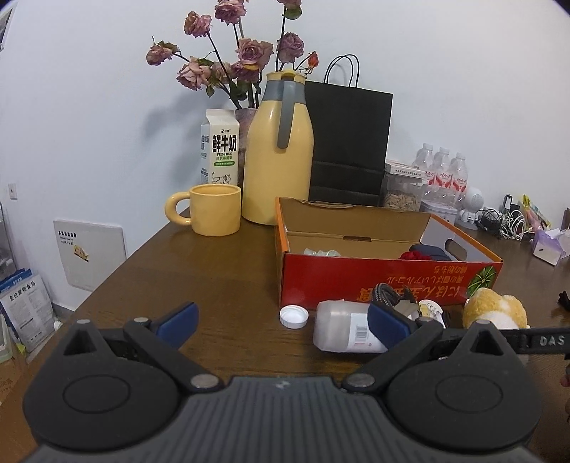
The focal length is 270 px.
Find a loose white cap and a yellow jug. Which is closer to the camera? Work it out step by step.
Loose white cap: pixel (294, 316), depth ≈ 26.7 cm
Yellow jug: pixel (279, 156), depth ≈ 47.5 cm
Comparison: 26.7 < 47.5
Closer: loose white cap
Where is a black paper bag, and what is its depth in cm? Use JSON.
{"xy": [347, 142], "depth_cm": 59.9}
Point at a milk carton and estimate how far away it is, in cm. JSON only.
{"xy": [220, 149], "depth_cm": 55.8}
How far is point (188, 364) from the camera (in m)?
0.065
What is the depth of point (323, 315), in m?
0.202
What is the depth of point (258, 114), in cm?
47.8
